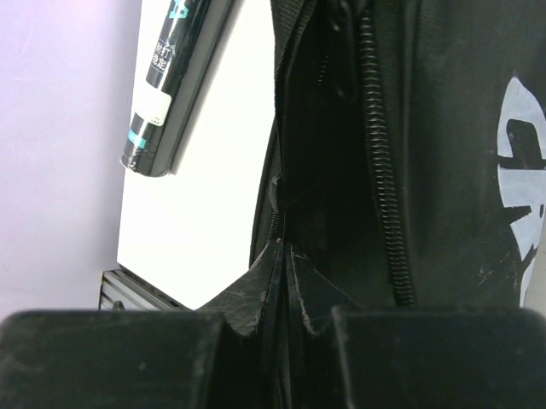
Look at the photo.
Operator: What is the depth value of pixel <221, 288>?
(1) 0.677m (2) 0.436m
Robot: (2) 0.436m
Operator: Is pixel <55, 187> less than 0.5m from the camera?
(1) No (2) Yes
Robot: (1) No
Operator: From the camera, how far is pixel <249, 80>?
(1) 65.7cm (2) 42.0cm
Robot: (2) 42.0cm
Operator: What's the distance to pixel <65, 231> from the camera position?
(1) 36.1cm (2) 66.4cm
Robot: (2) 66.4cm
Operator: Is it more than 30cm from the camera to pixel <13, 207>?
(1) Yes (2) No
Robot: (1) Yes
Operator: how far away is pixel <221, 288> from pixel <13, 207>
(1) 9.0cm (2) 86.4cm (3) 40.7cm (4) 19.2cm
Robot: (3) 40.7cm
